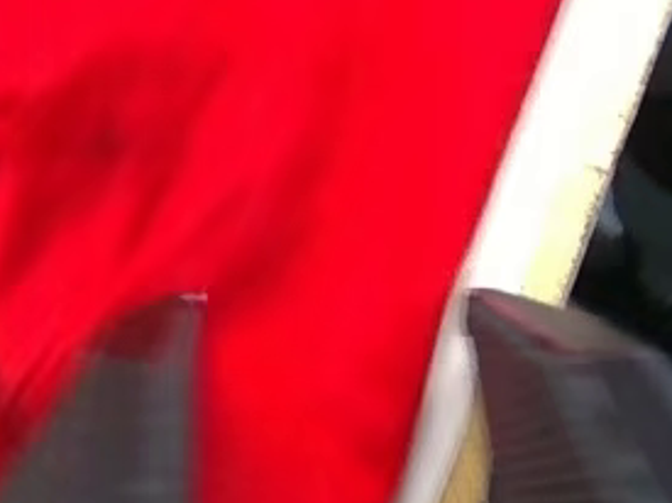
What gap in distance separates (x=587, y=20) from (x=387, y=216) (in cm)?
4.0

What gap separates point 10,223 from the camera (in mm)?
102

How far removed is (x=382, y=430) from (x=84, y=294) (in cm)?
3.6

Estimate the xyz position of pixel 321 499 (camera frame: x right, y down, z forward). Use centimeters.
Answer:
(-0.2, 2.6, 10.3)

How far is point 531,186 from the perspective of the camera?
121 mm

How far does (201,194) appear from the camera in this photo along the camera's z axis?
109mm

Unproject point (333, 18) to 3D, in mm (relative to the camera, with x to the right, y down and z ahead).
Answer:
(-1, -30, 123)

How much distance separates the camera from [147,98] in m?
0.113

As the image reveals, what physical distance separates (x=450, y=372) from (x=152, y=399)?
48mm

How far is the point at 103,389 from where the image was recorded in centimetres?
7.3

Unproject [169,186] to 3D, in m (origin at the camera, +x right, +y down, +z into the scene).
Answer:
(-0.019, -0.007, 0.109)

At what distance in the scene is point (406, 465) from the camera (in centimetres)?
10.8

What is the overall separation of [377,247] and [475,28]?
0.034 meters

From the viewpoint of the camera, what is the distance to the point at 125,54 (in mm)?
113

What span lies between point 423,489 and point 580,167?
4.6cm

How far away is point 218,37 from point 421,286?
0.039 meters

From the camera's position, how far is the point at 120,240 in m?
0.104

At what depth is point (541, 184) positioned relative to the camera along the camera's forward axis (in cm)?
12.2
